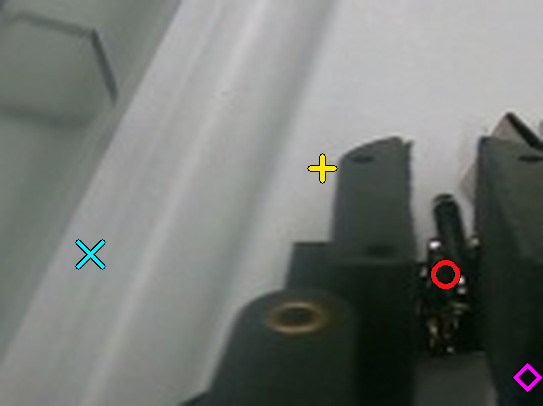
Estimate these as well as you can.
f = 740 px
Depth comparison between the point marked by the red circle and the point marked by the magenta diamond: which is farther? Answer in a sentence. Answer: Measured from the camera, the farther of the point marked by the red circle and the point marked by the magenta diamond is the point marked by the red circle.
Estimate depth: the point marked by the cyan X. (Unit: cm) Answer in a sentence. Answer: The photo places the point marked by the cyan X at a depth of 11.8 cm.
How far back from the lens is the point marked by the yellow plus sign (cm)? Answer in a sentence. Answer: The point marked by the yellow plus sign is at a depth of 12.3 cm.
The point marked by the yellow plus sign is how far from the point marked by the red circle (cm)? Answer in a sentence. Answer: The 3D distance between the point marked by the red circle and the point marked by the yellow plus sign comes to 3.4 cm.
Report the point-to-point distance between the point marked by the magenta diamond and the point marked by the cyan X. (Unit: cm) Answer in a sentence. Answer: The point marked by the magenta diamond and the point marked by the cyan X sit about 7.0 cm from each other.
